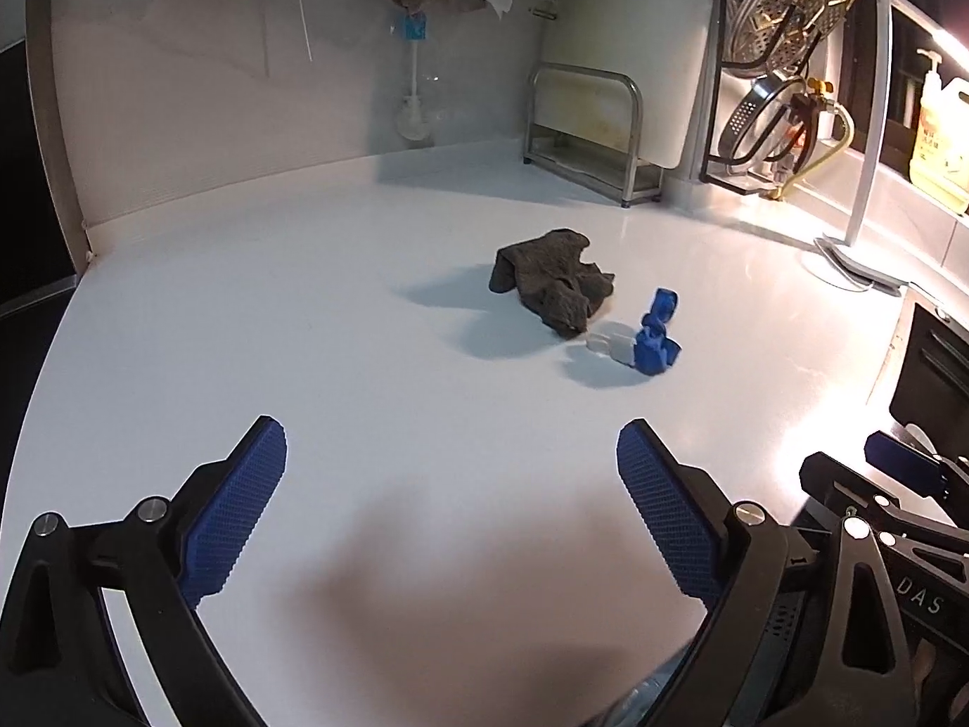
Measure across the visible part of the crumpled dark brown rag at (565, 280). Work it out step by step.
Actual span ≈ 8.2 cm
Opposite edges: (509, 244), (602, 305)
Span in pixels = sqrt((602 - 509)^2 + (305 - 244)^2) = 111 px
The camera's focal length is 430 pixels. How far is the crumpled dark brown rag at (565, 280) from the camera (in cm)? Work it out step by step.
Depth = focal length * actual span / span in pixels = 430 * 8.2 / 111 = 31.8 cm
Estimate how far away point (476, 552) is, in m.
0.166
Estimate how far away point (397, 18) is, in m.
0.470
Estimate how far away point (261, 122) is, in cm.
46.6
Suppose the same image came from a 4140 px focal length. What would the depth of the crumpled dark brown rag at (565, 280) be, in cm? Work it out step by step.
Depth = focal length * actual span / span in pixels = 4140 * 8.2 / 111 = 305.8 cm
